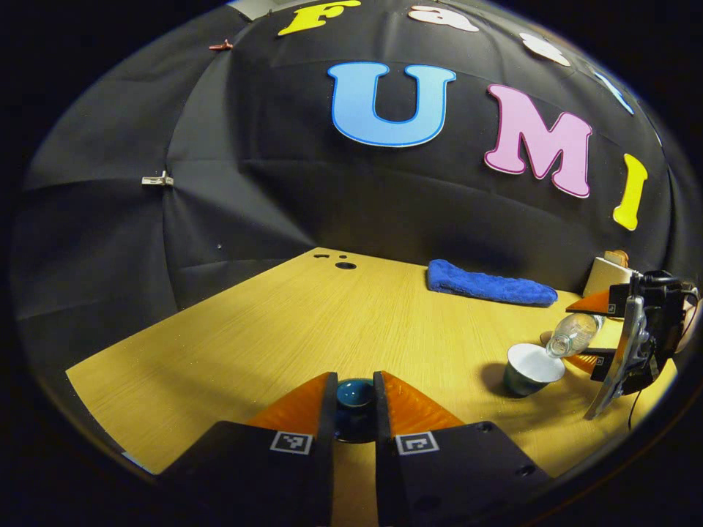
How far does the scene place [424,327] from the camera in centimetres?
33.3

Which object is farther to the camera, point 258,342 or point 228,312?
point 228,312

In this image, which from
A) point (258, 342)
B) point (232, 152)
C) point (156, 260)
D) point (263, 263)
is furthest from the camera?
point (263, 263)

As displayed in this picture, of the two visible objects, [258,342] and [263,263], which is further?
[263,263]

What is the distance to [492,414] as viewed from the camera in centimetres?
15.0

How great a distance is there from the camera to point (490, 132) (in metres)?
0.43

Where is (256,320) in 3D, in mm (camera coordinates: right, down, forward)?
(-132, 90, 295)

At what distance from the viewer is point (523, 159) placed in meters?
0.42

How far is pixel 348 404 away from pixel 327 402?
0.01 m

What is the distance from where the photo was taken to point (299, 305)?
360mm

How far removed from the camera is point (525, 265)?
54.4cm

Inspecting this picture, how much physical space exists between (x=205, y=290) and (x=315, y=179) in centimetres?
50.4

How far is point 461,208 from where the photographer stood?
546mm

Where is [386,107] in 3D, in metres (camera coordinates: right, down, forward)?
(0.090, -0.457, 0.467)

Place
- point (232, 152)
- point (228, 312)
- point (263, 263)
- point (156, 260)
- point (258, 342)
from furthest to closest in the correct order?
point (263, 263) → point (232, 152) → point (156, 260) → point (228, 312) → point (258, 342)

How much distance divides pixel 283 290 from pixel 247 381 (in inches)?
9.48

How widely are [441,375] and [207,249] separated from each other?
68.7cm

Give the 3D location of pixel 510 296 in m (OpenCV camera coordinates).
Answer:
(0.369, 0.087, 0.446)

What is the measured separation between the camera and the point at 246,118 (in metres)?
0.53

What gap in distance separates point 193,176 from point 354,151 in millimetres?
469

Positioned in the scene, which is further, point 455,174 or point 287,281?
point 455,174

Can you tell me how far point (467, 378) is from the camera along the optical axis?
212 millimetres

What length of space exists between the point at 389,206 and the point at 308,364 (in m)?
0.51
